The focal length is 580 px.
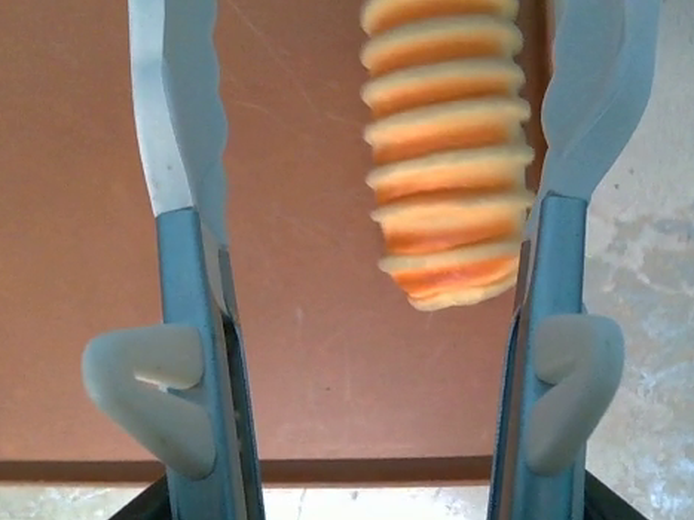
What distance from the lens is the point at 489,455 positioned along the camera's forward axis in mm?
263

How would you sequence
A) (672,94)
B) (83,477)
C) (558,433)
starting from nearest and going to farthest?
1. (558,433)
2. (672,94)
3. (83,477)

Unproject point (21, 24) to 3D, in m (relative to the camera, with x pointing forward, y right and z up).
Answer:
(0.296, -0.160, 0.116)

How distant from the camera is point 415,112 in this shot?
22.3cm

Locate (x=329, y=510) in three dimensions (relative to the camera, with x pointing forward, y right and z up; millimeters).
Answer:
(282, -9, -124)

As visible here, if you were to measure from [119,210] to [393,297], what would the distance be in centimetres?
14.1

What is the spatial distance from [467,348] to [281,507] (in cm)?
12.3

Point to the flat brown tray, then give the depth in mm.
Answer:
(24, 234), 301 mm

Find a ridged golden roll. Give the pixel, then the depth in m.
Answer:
(449, 119), 0.218 m

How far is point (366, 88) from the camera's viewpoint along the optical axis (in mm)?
234

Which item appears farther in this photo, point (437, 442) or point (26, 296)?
point (26, 296)

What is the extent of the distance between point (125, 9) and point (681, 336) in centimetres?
29.7

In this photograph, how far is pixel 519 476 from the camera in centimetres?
7.5

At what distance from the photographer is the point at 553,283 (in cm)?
8.2

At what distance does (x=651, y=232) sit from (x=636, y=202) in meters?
0.015

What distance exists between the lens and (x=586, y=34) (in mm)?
94

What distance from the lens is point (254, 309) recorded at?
280mm

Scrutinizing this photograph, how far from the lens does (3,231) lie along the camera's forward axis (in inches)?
11.93

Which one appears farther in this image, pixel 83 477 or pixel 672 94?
pixel 83 477
